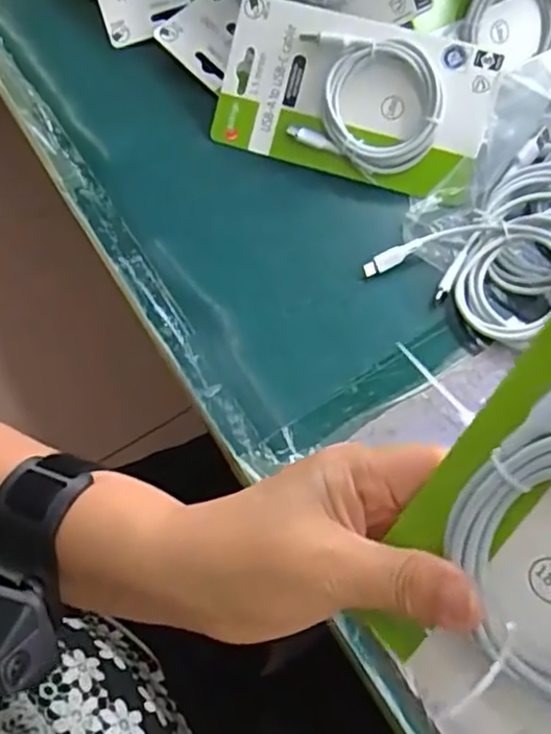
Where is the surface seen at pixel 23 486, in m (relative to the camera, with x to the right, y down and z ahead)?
(-0.105, 0.050, 0.292)

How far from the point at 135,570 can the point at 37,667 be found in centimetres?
5.0

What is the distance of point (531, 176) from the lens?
439mm

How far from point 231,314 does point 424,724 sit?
241 mm

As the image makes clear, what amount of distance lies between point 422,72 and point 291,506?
31.6cm

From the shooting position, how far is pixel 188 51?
50.4cm

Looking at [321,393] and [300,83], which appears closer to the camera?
[321,393]

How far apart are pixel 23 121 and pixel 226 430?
26.8 centimetres

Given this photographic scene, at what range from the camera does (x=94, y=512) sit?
0.278 metres

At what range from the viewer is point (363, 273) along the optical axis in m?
0.435

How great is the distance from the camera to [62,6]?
54.8cm

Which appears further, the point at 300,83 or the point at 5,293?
the point at 5,293

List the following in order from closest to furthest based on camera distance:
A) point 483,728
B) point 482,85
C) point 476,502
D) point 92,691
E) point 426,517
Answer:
point 476,502, point 426,517, point 483,728, point 92,691, point 482,85

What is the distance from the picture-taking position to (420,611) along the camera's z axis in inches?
9.19

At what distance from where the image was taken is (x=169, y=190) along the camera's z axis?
0.466m

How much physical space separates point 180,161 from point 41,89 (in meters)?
0.127

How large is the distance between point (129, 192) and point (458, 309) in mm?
232

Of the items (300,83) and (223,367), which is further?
(300,83)

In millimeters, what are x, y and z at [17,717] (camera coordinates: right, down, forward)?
(-124, 168, 340)

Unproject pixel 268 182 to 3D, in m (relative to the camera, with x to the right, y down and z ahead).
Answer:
(-0.005, -0.128, 0.473)

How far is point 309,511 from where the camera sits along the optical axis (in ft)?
0.810

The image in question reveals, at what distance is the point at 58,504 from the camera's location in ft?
0.927

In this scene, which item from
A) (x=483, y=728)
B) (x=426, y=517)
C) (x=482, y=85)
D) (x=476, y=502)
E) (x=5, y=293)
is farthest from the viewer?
(x=5, y=293)
